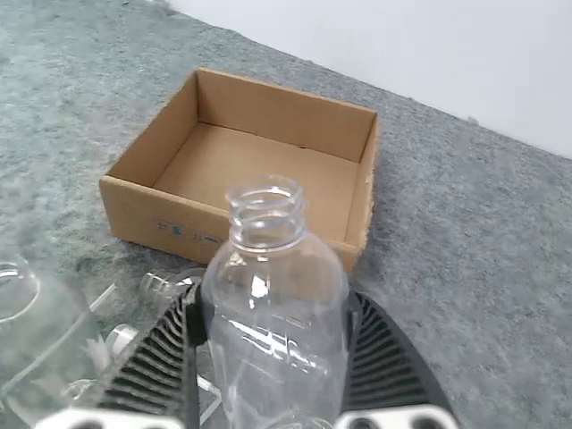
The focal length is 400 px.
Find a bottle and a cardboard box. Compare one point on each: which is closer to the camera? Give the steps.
Bottle: at (274, 290), depth ≈ 11.3 cm
Cardboard box: at (229, 130), depth ≈ 35.2 cm
Depths: 11.3 < 35.2
Answer: bottle
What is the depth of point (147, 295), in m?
0.240
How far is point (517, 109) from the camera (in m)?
0.395
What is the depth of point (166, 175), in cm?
30.6
